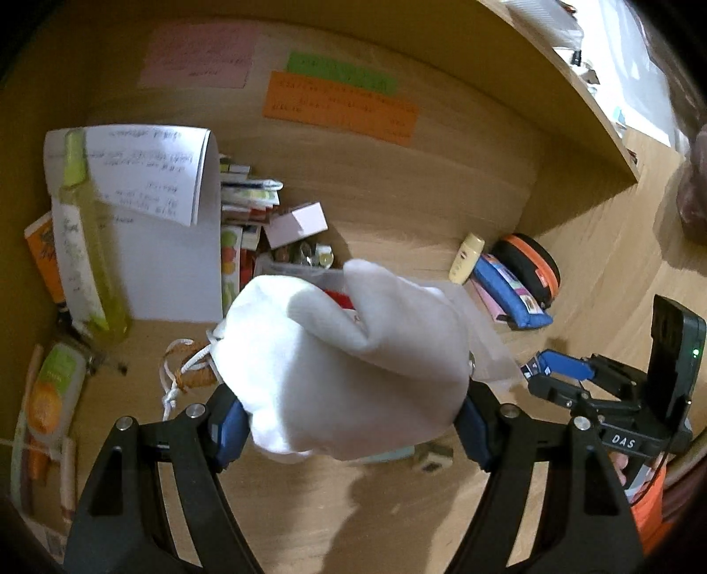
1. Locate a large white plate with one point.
not in the image
2. Quick one: the spot at (162, 346) or the spot at (362, 386), which is farther out from the camera?
spot at (162, 346)
3. At which pixel can you see a white drawstring pouch, and how far away, in centimeters?
(349, 366), 8.0 centimetres
